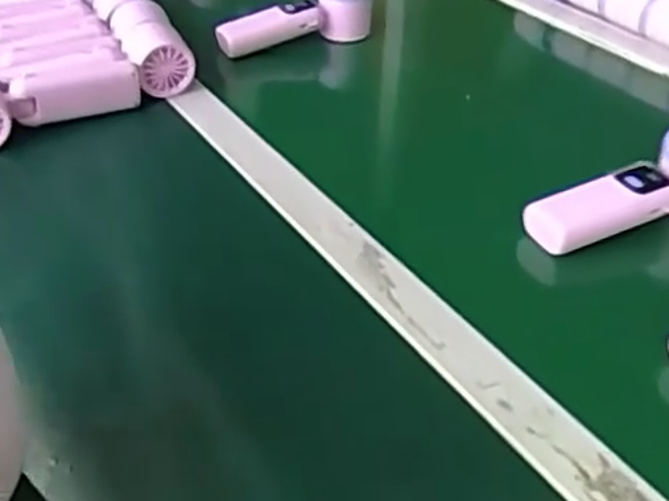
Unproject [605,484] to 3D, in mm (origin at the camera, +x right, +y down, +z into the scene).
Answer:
(134, 116, 419)

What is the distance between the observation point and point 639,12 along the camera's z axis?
87.6cm

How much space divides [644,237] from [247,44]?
45.0 cm

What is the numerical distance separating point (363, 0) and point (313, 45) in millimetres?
70

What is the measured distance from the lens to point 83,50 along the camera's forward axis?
0.717m

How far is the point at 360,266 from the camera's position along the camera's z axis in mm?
548

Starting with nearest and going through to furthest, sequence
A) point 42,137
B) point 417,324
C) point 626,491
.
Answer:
point 626,491 → point 417,324 → point 42,137

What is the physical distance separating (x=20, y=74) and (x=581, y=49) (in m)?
0.603

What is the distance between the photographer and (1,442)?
0.347 metres

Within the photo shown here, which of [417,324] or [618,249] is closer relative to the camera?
[417,324]

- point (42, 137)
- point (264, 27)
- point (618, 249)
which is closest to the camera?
point (618, 249)

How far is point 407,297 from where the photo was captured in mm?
533

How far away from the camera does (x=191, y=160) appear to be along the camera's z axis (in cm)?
66.5

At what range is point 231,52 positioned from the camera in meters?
0.845

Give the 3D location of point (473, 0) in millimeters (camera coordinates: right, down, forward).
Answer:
(179, -326, 1067)

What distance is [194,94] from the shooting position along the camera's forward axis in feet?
2.487

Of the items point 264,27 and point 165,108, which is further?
point 264,27

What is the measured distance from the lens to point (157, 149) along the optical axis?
68.2cm

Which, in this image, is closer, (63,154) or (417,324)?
(417,324)

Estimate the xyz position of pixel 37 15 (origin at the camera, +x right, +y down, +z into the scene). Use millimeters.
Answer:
(-296, -235, 794)

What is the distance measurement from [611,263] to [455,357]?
0.558 feet

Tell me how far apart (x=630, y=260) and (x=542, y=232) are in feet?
0.226

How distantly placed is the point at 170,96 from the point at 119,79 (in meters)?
0.073
